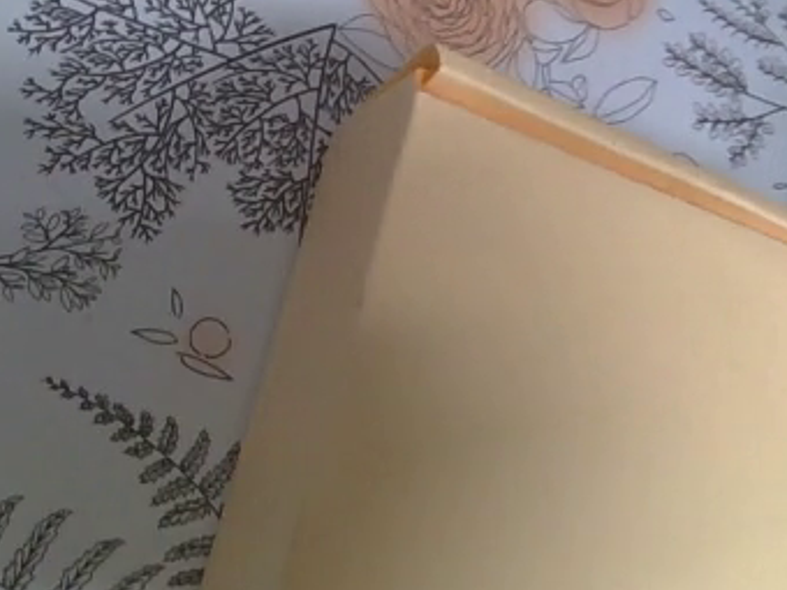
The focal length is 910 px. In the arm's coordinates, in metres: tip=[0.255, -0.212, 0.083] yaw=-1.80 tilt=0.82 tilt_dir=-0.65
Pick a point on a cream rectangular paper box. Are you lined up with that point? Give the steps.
Cream rectangular paper box: pixel (570, 378)
Spot straight below the gripper: (289, 498)
Error right in the image ≈ 0.042 m
Error up in the image ≈ 0.016 m
Image right, in the arm's axes = (cos(yaw), sin(yaw)) = (cos(-1.80), sin(-1.80)) = (-0.227, -0.974)
Image up, in the arm's axes = (-sin(yaw), cos(yaw)) = (0.974, -0.227)
Move = error right × image right + error up × image up = 0.042 × (-0.227, -0.974) + 0.016 × (0.974, -0.227) = (0.006, -0.045) m
Goal = tip + move = (0.255, -0.212) + (0.006, -0.045) = (0.261, -0.257) m
Length of the move = √(0.006² + (-0.045)²) = 0.045 m
Lined up (within 0.02 m)? 0.045 ≥ 0.02, so no
